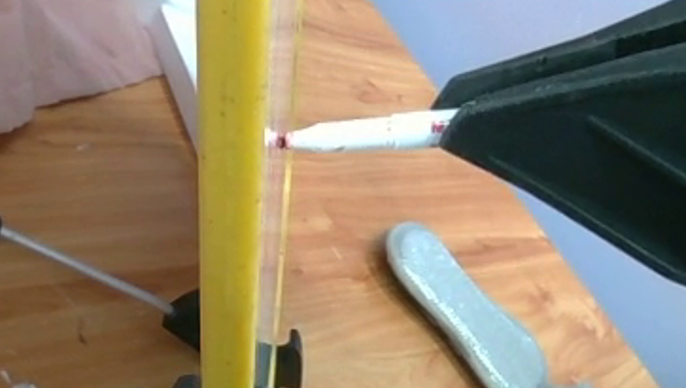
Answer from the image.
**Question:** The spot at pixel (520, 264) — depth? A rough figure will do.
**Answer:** 73 centimetres

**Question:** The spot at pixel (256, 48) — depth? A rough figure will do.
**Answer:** 7 centimetres

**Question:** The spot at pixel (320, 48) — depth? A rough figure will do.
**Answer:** 74 centimetres

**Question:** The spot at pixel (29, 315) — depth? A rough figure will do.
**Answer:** 32 centimetres

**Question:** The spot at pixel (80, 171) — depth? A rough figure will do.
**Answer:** 40 centimetres

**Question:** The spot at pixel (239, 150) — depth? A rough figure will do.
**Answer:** 8 centimetres

